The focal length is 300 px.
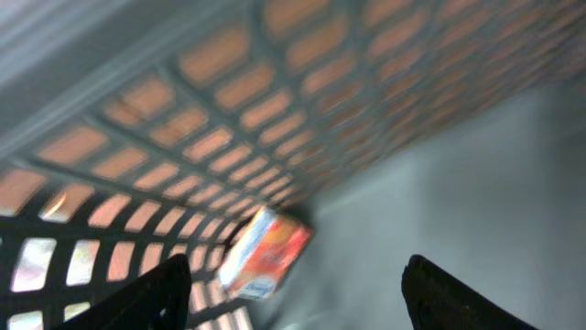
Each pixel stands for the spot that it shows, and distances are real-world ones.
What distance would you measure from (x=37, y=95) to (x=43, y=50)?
0.020 meters

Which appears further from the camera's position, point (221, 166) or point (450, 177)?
point (450, 177)

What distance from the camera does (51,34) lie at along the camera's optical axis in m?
0.092

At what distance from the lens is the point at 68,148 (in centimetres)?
13.0

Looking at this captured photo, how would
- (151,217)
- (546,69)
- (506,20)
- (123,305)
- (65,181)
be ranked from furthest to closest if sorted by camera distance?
1. (546,69)
2. (151,217)
3. (506,20)
4. (65,181)
5. (123,305)

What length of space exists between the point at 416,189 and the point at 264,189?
13.8cm

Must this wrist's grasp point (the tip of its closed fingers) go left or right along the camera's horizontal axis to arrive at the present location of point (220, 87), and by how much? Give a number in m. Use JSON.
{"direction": "left", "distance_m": 0.033}

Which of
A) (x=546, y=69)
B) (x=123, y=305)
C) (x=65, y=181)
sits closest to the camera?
(x=123, y=305)

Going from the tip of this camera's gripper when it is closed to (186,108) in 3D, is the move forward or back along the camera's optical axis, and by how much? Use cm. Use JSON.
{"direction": "forward", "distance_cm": 4.2}

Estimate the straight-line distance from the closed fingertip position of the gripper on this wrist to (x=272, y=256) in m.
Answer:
0.177

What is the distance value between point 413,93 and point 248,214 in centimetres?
17.0

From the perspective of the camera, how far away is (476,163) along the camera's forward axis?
0.853 ft

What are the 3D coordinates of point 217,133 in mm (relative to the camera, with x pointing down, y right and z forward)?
(-18, -42, 161)

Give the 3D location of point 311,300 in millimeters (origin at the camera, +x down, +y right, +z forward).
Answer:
(122, 15, 271)

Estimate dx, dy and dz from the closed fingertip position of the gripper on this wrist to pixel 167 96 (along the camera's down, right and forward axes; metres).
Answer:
(-0.064, -0.054, 0.032)

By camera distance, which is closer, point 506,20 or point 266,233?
point 506,20

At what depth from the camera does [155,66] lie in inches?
4.46

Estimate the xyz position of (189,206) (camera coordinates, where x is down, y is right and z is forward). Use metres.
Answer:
(0.030, -0.078, 0.218)

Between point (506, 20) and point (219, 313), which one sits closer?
point (506, 20)

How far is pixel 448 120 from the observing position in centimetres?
25.1

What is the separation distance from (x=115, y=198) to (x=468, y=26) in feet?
0.728

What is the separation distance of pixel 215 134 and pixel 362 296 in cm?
19.2

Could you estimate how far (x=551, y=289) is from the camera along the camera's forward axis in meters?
0.219

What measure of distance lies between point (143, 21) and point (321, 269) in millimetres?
241

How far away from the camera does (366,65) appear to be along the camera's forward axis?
158mm

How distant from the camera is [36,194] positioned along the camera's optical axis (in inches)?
5.42

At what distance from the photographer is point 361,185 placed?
28.6 centimetres
